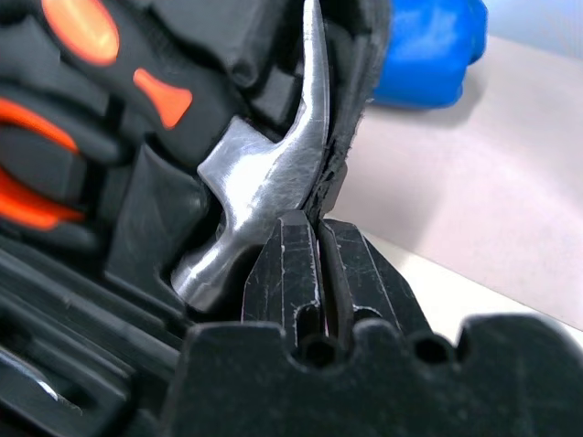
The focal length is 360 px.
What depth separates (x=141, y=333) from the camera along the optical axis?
0.406ft

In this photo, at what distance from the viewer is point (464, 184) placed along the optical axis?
237 mm

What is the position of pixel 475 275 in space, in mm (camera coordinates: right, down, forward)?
(96, 30, 189)

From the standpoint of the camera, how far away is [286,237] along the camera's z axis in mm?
97

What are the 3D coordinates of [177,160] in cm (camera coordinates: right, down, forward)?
(-4.1, -2.1, 12.9)

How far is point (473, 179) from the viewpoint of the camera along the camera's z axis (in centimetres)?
24.1

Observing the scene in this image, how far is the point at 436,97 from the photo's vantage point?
25.4cm

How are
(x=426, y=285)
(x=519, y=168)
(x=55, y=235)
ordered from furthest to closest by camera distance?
(x=519, y=168) → (x=426, y=285) → (x=55, y=235)

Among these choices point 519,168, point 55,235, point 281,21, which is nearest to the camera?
point 281,21

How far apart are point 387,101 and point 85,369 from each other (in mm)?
238

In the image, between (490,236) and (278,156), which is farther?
(490,236)

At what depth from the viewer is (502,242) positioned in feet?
0.68

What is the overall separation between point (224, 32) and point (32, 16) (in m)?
0.07

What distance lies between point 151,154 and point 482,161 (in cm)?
22.7

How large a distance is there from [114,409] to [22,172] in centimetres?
9.6

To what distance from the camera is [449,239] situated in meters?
0.20

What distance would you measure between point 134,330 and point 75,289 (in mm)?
27

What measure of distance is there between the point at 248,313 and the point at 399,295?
31 mm

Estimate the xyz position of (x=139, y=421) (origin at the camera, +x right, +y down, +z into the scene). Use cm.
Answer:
(-4.9, 6.5, 11.5)

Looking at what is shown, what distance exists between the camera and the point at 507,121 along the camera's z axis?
0.974 feet

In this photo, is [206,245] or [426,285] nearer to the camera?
[206,245]

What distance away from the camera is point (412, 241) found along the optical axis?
0.656 ft

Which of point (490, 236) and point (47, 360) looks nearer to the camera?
point (47, 360)
